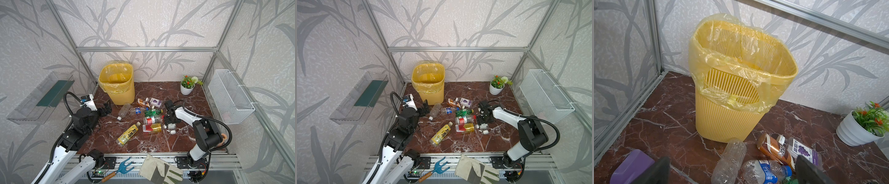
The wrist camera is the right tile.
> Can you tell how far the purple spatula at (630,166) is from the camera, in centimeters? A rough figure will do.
30 cm
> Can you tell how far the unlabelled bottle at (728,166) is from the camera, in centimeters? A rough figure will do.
34 cm
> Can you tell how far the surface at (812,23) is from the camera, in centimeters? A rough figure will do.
52 cm
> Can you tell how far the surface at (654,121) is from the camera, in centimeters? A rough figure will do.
41 cm
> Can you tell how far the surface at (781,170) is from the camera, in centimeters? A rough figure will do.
41 cm
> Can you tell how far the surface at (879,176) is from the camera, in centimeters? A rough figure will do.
56 cm
